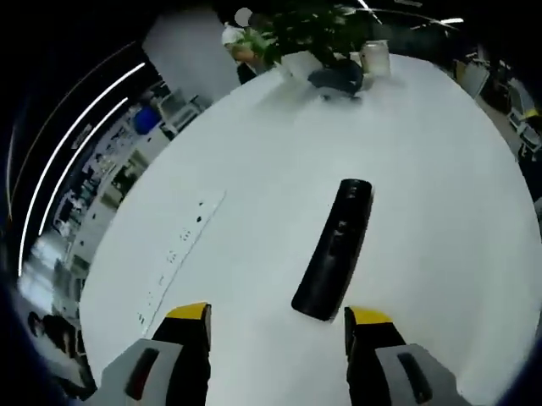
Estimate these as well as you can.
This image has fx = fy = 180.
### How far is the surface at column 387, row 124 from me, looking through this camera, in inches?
9.5 in

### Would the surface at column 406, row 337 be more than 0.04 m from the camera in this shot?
yes

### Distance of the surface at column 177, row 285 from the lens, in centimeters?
21.0 cm

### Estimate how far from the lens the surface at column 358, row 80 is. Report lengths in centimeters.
32.1 cm

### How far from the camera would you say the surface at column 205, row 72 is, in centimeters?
157.5 cm

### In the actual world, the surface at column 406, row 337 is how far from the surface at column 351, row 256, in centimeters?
9.9 cm

